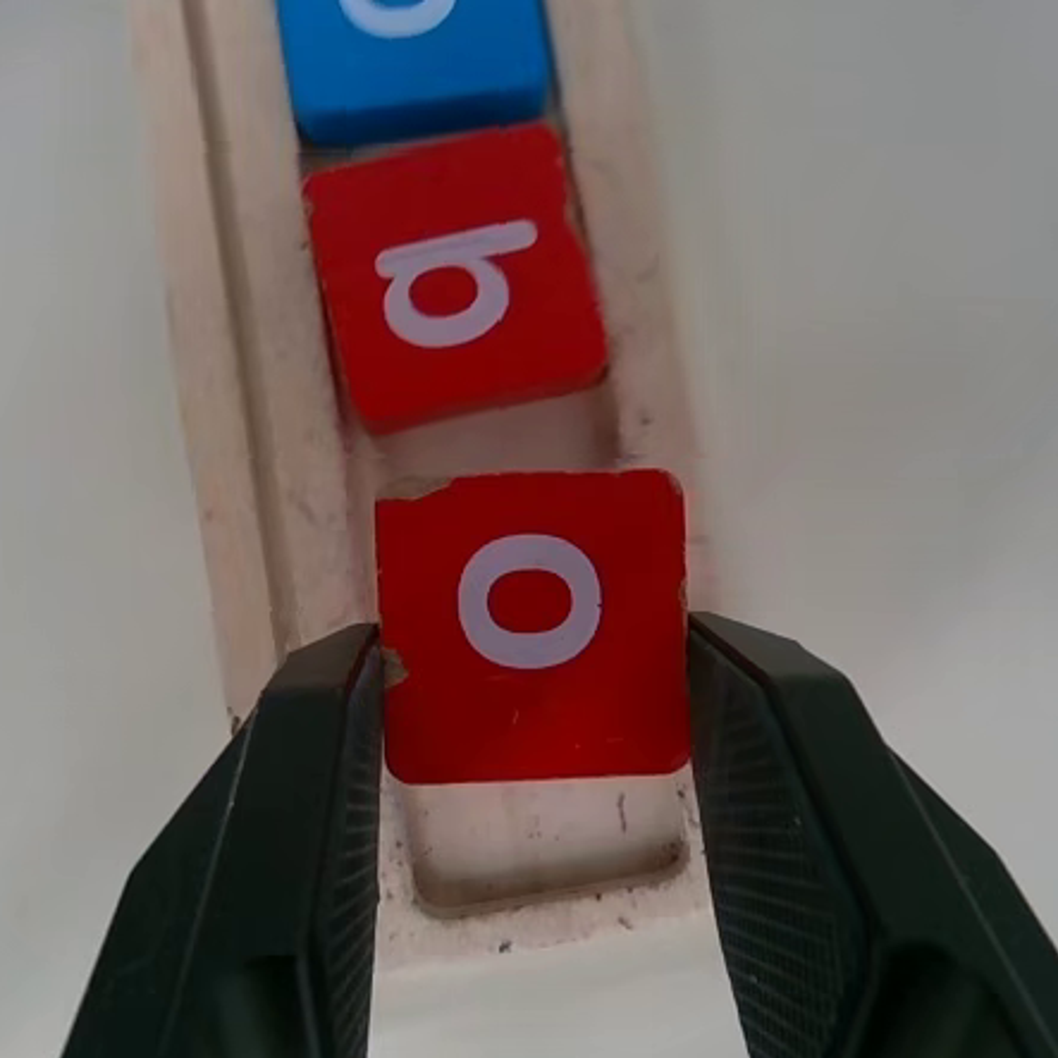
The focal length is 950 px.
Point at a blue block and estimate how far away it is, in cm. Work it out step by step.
Location: (380, 70)
Edge pixels: (287, 74), (550, 74)
Size in the image = 550 - 287 = 263 px
Actual size ≈ 3.1 cm
Distance from the camera = focal length · actual size / size in the image = 950 · 3.1 / 263 = 11.2 cm
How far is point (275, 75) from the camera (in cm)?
11.1
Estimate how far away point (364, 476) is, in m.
0.111
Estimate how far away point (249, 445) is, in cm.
10.9
